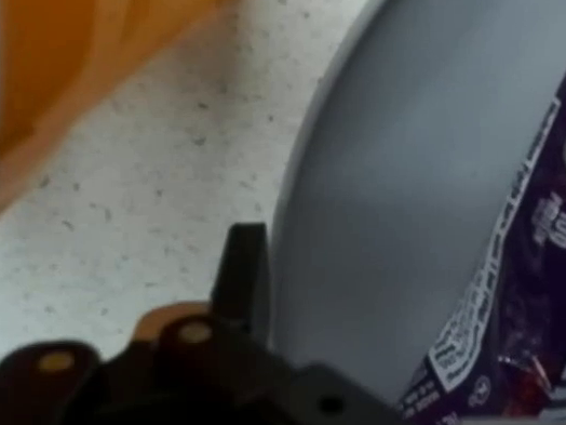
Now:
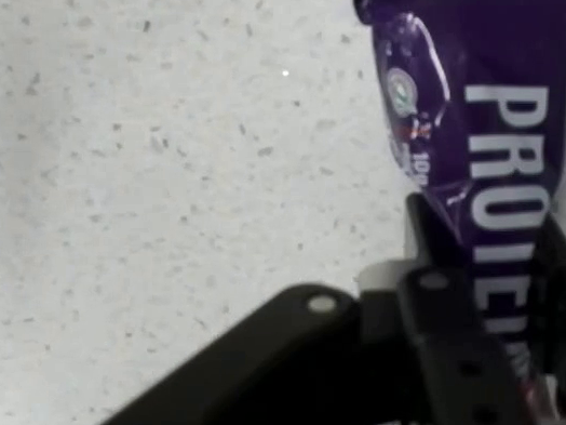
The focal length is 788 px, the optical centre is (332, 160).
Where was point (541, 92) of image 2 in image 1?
moved
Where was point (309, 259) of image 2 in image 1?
out of view
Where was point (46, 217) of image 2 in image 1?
out of view
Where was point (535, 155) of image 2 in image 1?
moved
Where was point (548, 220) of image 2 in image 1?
on the gripper
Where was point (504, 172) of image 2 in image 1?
moved
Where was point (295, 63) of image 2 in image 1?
out of view
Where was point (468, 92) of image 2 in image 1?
moved
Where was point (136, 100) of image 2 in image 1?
out of view
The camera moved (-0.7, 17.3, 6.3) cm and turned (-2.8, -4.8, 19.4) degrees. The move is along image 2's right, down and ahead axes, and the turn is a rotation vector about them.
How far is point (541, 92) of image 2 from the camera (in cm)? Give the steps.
Match in image 1: it moved, so can't triangulate
Depth ≈ 14.1 cm
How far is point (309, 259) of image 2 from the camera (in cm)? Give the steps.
Match in image 1: out of view, so can't triangulate
Depth ≈ 21.9 cm
